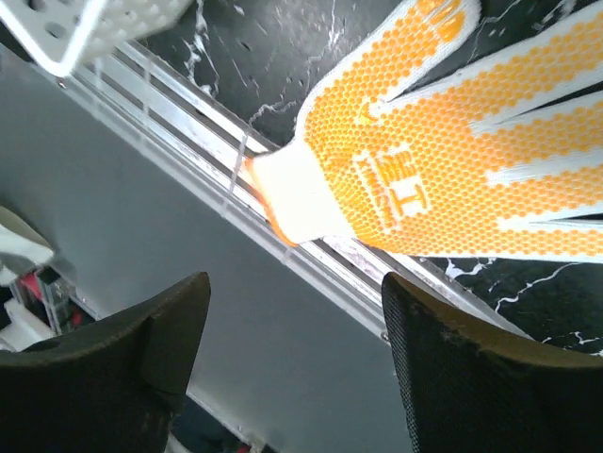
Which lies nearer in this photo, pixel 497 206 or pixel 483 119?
pixel 483 119

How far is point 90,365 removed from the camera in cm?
6.5

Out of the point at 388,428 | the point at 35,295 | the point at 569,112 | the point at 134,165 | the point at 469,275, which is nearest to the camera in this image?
the point at 569,112

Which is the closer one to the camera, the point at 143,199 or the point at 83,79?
the point at 83,79

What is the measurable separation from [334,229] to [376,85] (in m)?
0.101

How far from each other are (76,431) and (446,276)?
0.741 ft

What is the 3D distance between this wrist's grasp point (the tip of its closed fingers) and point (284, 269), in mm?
175

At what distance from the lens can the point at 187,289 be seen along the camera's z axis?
121mm

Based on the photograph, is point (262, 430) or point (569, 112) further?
point (262, 430)

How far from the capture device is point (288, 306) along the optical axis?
1.157ft

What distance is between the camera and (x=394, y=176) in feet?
0.682

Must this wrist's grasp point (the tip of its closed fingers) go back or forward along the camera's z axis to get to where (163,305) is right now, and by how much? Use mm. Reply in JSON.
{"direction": "back", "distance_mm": 47}

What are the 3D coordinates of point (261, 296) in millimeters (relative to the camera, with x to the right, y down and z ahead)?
(-40, 65, 366)

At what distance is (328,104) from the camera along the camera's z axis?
205mm

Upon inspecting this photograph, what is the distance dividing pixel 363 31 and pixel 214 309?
0.339 metres

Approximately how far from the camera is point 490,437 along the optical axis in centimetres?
6.8

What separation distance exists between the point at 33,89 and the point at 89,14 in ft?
0.884

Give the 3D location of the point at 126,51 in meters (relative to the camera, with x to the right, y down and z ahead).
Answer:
(-0.129, -0.132, 0.269)

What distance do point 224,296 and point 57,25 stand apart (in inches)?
11.11

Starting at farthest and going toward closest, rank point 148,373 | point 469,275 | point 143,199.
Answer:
point 143,199 → point 469,275 → point 148,373

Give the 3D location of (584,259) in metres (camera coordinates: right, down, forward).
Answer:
(0.145, 0.015, 0.188)

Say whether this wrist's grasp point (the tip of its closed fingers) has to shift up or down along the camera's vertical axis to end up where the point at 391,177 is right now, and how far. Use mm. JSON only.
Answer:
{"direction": "up", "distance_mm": 49}

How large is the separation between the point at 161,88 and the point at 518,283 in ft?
0.909

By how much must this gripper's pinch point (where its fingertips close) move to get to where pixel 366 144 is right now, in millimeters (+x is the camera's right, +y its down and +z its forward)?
(38, -67, 56)

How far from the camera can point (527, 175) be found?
6.92 inches

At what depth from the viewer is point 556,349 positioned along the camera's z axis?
73 millimetres

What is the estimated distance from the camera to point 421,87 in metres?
0.179
